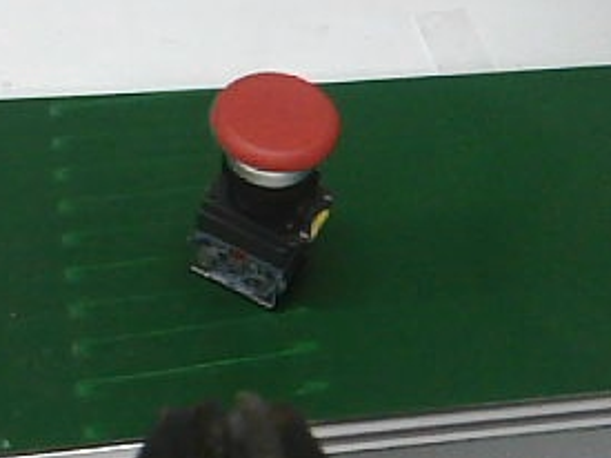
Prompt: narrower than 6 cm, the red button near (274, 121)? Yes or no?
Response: yes

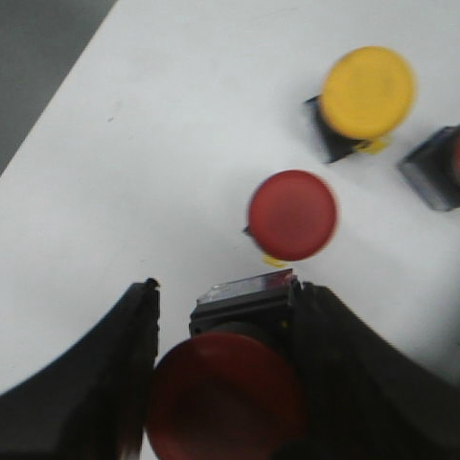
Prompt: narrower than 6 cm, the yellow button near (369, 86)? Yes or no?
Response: yes

